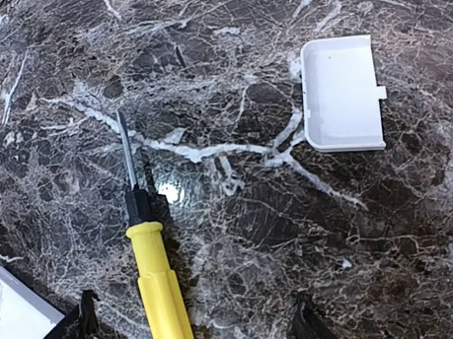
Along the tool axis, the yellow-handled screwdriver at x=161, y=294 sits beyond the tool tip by four centimetres.
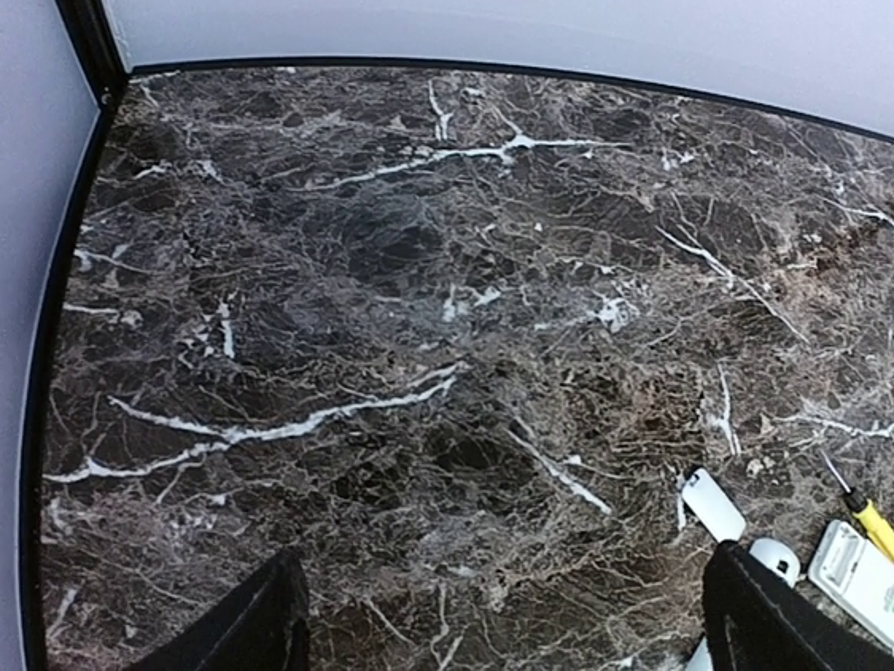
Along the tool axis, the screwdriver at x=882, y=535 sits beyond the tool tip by seventeen centimetres.
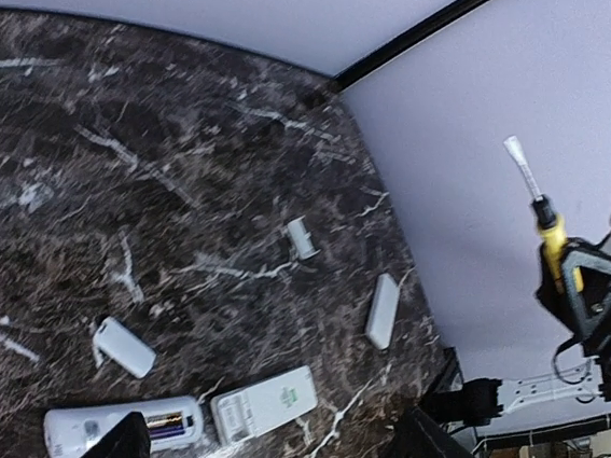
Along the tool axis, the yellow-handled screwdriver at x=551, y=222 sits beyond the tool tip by ten centimetres.
